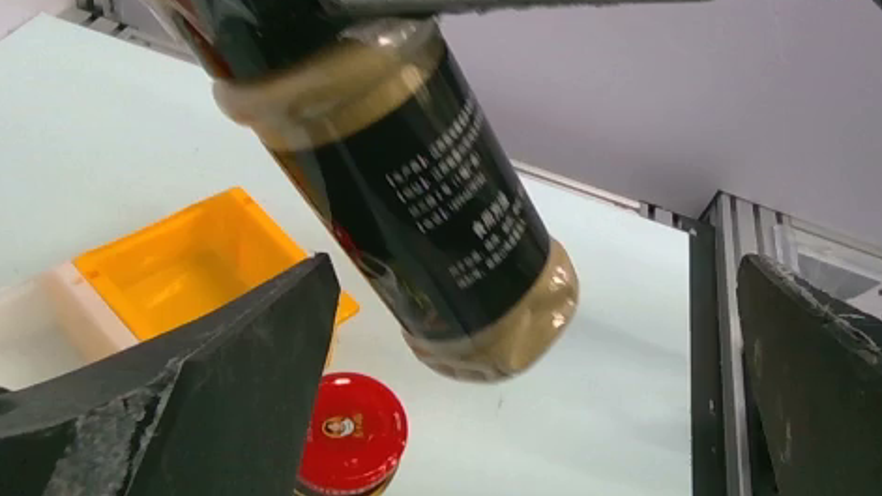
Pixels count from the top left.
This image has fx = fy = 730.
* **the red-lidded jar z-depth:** 37 centimeters.
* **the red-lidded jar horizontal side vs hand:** Left.
